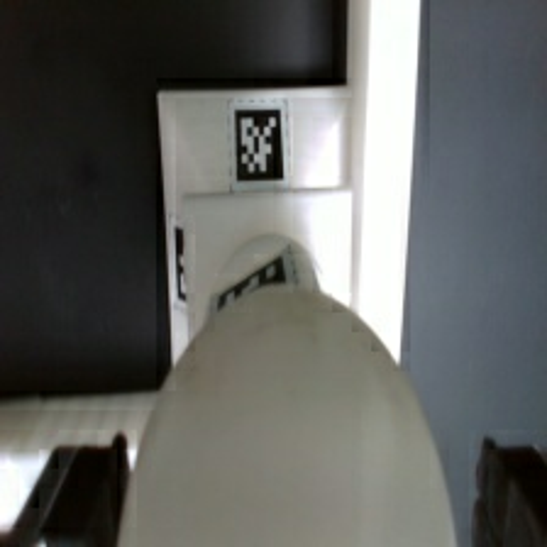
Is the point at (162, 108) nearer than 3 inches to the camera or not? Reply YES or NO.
NO.
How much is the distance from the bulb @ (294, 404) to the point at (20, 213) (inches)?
6.6 inches.
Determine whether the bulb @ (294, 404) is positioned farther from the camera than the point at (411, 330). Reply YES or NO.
NO.
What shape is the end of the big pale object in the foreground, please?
Rounded, like a dome
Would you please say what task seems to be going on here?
The gripper seems to be moving a large, pale, rounded object at or near a white fixture with printed markers.
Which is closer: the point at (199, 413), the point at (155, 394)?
The point at (199, 413).
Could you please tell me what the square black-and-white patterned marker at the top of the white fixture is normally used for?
It is normally used to help a camera identify an object and track its position.
